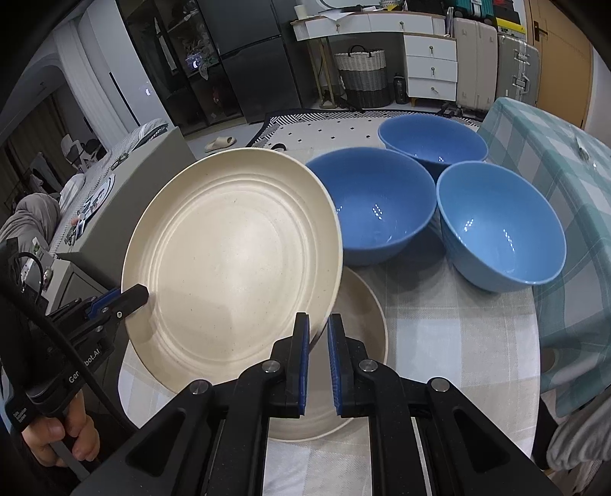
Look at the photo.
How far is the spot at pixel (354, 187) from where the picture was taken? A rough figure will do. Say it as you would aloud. thirty-four centimetres
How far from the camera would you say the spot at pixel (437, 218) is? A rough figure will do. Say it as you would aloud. thirty-three centimetres
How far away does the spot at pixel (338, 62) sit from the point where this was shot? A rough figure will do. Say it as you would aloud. one hundred twenty-eight centimetres
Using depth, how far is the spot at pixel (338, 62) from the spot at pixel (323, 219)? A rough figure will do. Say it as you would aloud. one hundred eighty-six centimetres
